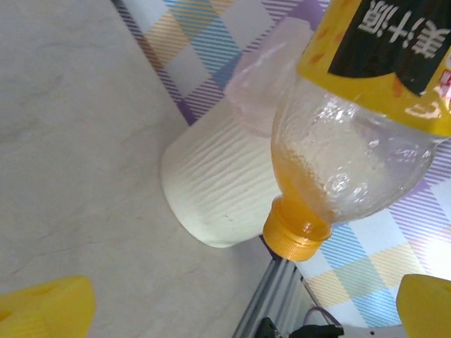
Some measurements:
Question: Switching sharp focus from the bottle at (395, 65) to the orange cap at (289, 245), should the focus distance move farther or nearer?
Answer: Farther.

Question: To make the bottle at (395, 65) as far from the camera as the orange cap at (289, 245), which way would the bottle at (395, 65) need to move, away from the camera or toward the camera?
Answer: Away from the camera.

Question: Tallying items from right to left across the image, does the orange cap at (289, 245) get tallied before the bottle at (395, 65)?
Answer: No.

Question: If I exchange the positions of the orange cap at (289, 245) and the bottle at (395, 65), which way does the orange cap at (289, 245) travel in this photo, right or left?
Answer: Right.

